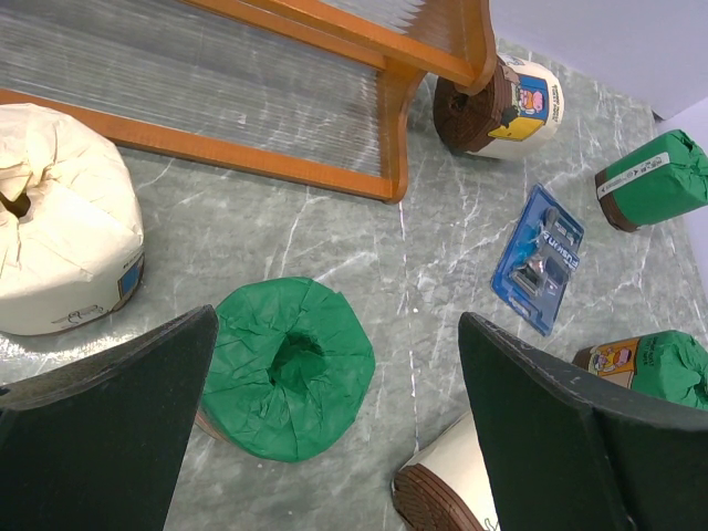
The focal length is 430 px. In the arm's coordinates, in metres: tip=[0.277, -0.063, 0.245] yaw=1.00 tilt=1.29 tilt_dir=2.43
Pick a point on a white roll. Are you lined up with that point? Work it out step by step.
White roll: pixel (70, 253)
Where the gripper would land if lowered straight down: (249, 367)
Offset right in the image ≈ -0.101 m
Offset up in the image ≈ 0.050 m
Image right, in the arm's axes = (cos(yaw), sin(yaw)) = (cos(1.00), sin(1.00)) = (0.540, 0.841)
Image up, in the arm's axes = (-sin(yaw), cos(yaw)) = (-0.841, 0.540)
Move = offset right × image right + offset up × image up = -0.101 × (0.540, 0.841) + 0.050 × (-0.841, 0.540) = (-0.097, -0.058) m
Goal = tip + move = (0.277, -0.063) + (-0.097, -0.058) = (0.180, -0.121) m
Length of the move = √((-0.097)² + (-0.058)²) = 0.113 m
Lined up (within 0.02 m)? 0.113 ≥ 0.02, so no
